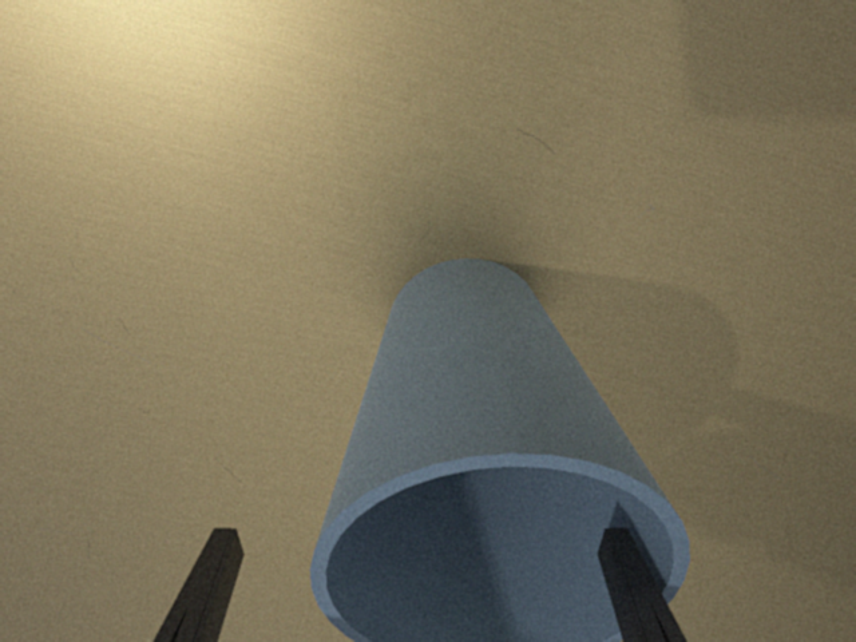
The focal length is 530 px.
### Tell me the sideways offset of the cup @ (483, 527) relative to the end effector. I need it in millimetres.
right by 17 mm

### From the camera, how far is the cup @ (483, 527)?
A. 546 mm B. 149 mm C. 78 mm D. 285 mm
B

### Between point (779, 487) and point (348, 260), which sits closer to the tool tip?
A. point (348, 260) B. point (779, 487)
A

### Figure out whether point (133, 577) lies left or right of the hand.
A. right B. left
B

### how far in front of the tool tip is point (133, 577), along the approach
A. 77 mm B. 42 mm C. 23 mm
A

